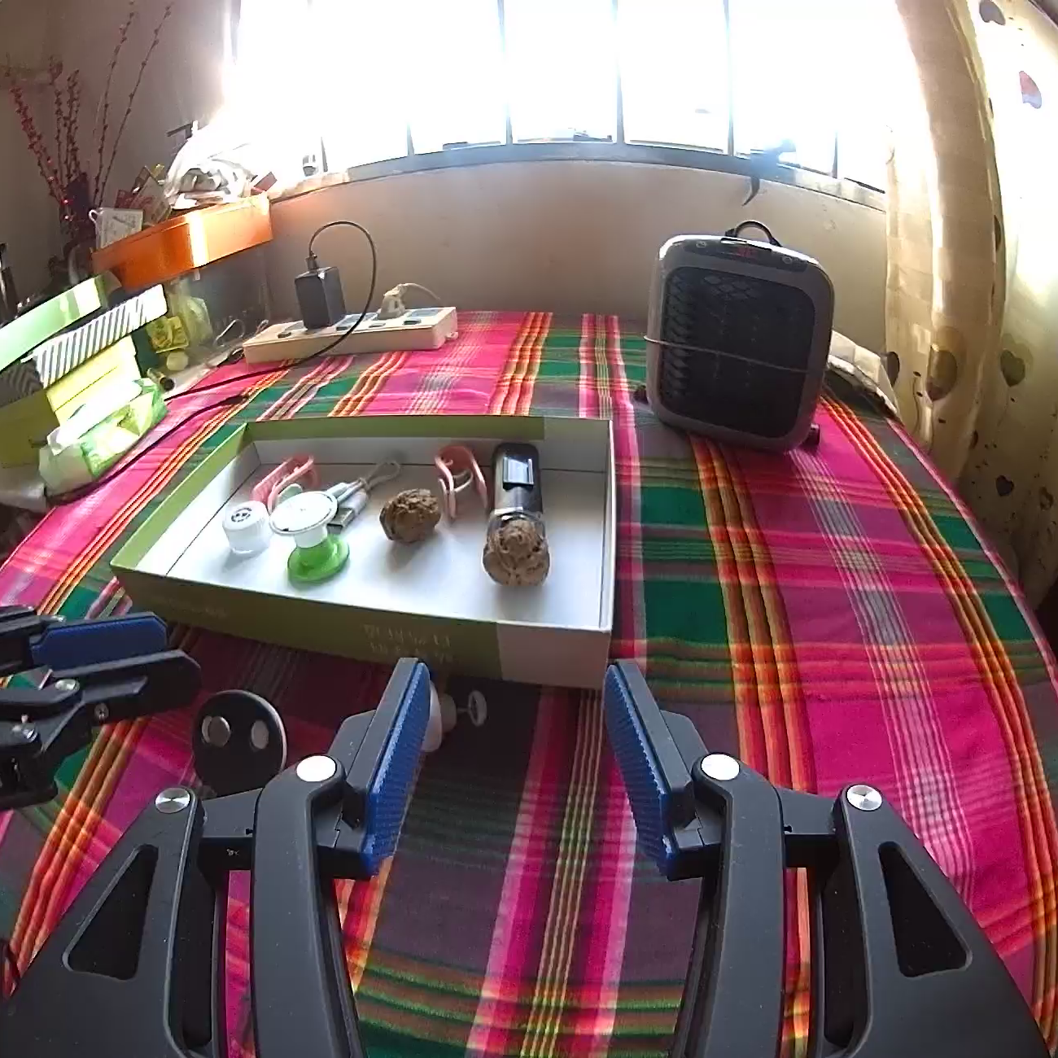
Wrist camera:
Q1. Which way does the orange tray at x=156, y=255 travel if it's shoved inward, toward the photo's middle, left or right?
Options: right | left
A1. right

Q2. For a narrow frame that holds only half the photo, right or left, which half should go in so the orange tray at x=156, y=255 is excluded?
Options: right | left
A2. right

